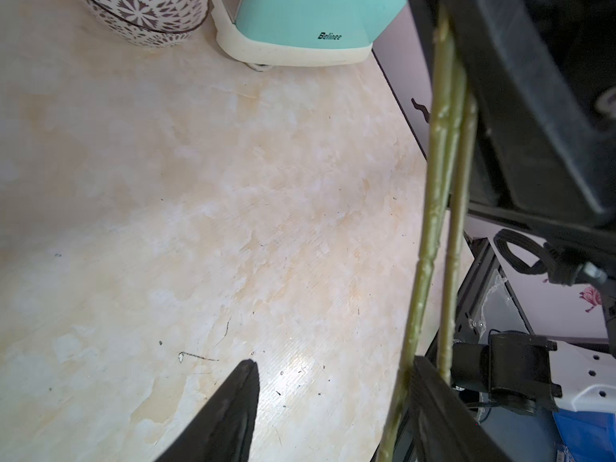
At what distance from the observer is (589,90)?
62mm

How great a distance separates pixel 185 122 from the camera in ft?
0.982

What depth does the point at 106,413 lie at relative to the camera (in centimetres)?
21.9

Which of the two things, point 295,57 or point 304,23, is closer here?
point 304,23

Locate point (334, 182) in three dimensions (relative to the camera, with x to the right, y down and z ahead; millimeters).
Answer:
(41, -68, 396)

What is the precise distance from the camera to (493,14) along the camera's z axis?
0.048 m

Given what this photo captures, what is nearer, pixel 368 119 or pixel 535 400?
pixel 535 400

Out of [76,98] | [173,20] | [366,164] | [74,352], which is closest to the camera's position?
[74,352]

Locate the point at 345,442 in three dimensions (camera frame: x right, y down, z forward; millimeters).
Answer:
(45, 229, 315)

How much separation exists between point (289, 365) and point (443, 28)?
0.307 m

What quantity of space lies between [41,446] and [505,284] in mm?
778

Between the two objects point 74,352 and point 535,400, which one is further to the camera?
point 535,400

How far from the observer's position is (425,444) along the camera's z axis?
0.261 ft

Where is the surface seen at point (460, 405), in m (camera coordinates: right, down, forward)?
(0.041, 0.043, 0.069)

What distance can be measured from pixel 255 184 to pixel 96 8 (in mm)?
191

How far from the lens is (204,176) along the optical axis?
29.7cm

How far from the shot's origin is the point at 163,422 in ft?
0.772

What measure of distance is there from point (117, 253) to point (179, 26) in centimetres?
22.6

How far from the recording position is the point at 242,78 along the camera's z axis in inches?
13.78

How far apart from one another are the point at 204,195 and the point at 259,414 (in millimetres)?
214

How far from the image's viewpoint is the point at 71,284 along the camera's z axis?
225mm

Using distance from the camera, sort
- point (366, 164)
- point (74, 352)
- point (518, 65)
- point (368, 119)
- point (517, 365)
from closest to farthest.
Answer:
point (518, 65) → point (74, 352) → point (517, 365) → point (366, 164) → point (368, 119)

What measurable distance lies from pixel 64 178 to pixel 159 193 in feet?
0.218
